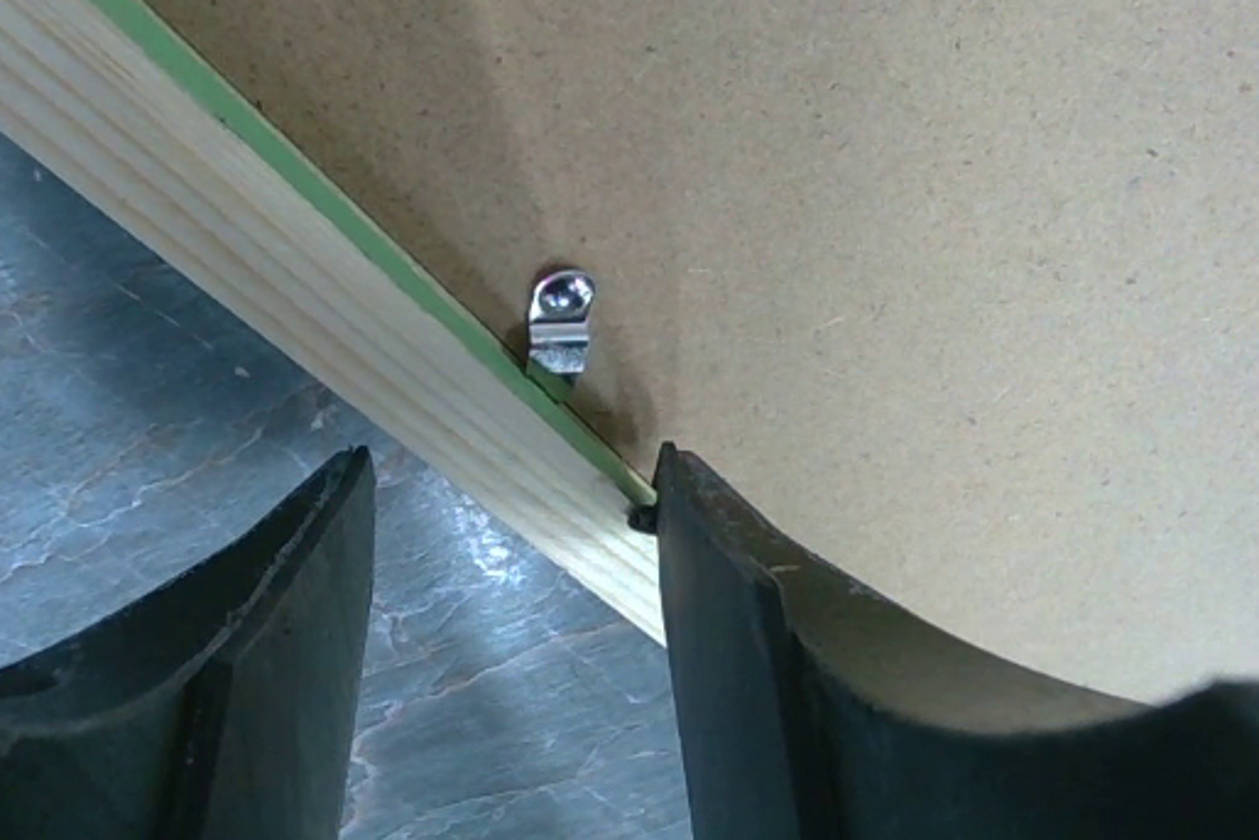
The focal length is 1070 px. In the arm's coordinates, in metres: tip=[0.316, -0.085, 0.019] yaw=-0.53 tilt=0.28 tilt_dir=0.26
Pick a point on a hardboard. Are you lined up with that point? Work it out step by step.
Hardboard: pixel (990, 64)
Where the gripper would land: (515, 470)
Gap right in the image ≈ 0.058 m
Gap up in the image ≈ 0.055 m
Image right, in the arm's axes = (cos(yaw), sin(yaw)) = (cos(-0.53), sin(-0.53)) = (0.863, -0.506)
Image up, in the arm's axes = (-sin(yaw), cos(yaw)) = (0.506, 0.863)
Move = gap right * image right + gap up * image up = 0.058 * (0.863, -0.506) + 0.055 * (0.506, 0.863) = (0.078, 0.018) m
New position = tip + move = (0.316, -0.085) + (0.078, 0.018) = (0.394, -0.067) m
Length of the move = sqrt(0.078^2 + 0.018^2) = 0.080 m
Lined up (within 0.02 m)? 0.080 >= 0.02, so no
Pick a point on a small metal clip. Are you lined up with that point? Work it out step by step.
Small metal clip: pixel (559, 312)
Where the gripper would land: (515, 470)
Gap right in the image ≈ 0.006 m
Gap up in the image ≈ 0.025 m
Image right, in the arm's axes = (cos(yaw), sin(yaw)) = (cos(-0.53), sin(-0.53)) = (0.863, -0.506)
Image up, in the arm's axes = (-sin(yaw), cos(yaw)) = (0.506, 0.863)
Move = gap right * image right + gap up * image up = 0.006 * (0.863, -0.506) + 0.025 * (0.506, 0.863) = (0.018, 0.019) m
New position = tip + move = (0.316, -0.085) + (0.018, 0.019) = (0.334, -0.066) m
Length of the move = sqrt(0.018^2 + 0.019^2) = 0.026 m
Lined up (within 0.02 m)? 0.026 >= 0.02, so no
